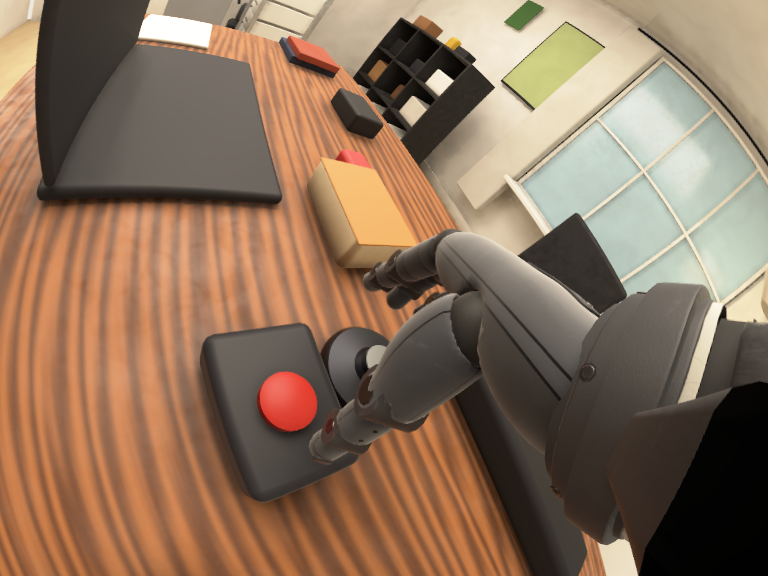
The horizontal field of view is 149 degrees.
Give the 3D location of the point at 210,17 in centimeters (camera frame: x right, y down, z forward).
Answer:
(-130.1, -202.9, 127.0)

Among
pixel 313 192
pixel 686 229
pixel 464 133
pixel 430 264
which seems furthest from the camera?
pixel 464 133

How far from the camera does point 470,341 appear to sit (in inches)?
3.23

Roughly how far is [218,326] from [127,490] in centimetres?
15.8

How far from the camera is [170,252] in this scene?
22.6 centimetres

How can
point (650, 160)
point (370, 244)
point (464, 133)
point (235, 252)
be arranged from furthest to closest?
point (464, 133) → point (650, 160) → point (370, 244) → point (235, 252)

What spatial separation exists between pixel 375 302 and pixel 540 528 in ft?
1.215

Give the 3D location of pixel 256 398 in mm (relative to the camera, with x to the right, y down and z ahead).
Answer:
(-83, 72, 171)

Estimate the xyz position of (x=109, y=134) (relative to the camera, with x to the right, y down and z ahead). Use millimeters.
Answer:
(-319, -178, 204)

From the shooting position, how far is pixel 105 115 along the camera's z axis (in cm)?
20.6

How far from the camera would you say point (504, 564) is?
242 millimetres

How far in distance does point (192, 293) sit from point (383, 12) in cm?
437.3

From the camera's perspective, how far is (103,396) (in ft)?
0.442

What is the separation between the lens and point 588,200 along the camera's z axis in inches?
69.09

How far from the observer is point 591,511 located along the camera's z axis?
3.4 cm

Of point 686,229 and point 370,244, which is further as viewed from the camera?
point 686,229

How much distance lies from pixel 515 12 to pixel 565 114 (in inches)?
57.18

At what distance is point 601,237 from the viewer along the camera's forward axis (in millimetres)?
1715

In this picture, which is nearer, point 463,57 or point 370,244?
point 370,244

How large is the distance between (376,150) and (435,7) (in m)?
3.803

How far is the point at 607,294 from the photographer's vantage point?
118.8 cm

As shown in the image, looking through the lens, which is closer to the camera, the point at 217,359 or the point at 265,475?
the point at 265,475

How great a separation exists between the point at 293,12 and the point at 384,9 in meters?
1.941
